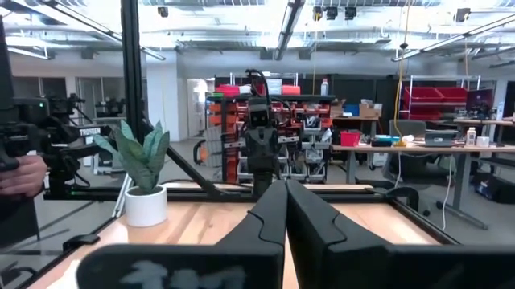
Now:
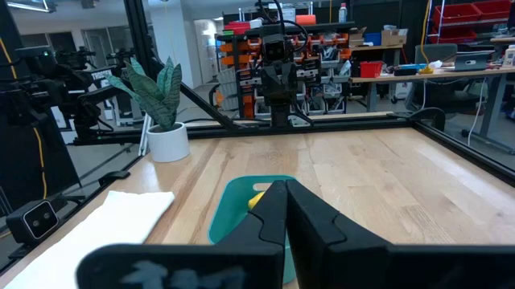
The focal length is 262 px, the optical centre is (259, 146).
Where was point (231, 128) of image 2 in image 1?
[212, 193]
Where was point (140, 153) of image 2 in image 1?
[114, 214]
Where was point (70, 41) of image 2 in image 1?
[62, 86]
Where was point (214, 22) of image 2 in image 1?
[206, 82]
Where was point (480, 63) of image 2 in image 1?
[447, 140]
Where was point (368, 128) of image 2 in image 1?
[347, 202]
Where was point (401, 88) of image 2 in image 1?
[378, 156]
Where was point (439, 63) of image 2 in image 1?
[411, 138]
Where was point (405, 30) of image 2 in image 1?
[380, 105]
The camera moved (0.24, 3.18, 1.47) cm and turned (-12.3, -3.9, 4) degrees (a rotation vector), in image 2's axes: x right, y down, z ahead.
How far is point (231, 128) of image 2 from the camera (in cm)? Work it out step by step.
Match in image 1: (212, 193)
Lens distortion: small
With the camera's turn undone = (212, 193) rotated by (12.3, 3.9, -4) degrees = (232, 139)
Shift in y = 139 - 128 = 11 px
Pixels from centre = 139 - 146 = -7 px
Depth = (focal length · move down - pixels from centre · move ahead) / shift = (262 · 3.18 - (-7) · 1.47) / 11 = (833.16 - (-10.29)) / 11 = 843.45 / 11 = 76.7 cm
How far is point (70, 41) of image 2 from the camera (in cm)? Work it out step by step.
Match in image 1: (62, 86)
Lens distortion: small
With the camera's turn undone = (62, 86) rotated by (12.3, 3.9, -4) degrees = (71, 42)
Shift in x = 71 - 70 = 1 px, too small to triangulate
Estimated depth ≈ 453.7 cm
